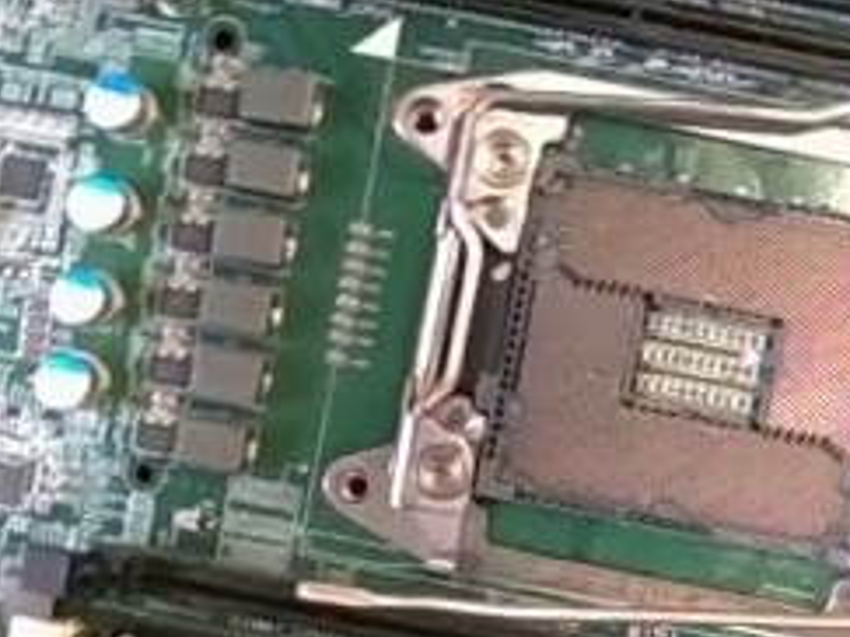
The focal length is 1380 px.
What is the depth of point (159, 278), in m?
0.21
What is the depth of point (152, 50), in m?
0.21
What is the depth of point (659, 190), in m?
0.20
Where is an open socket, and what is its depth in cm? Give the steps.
Location: (694, 348)
Edges: (683, 527), (719, 105)
Size in pixels = sqrt((719 - 683)**2 + (527 - 105)**2) = 424 px
Physical size ~ 6.2 cm
Distance from the camera = focal length * physical size / size in pixels = 1380 * 6.2 / 424 = 20.2 cm
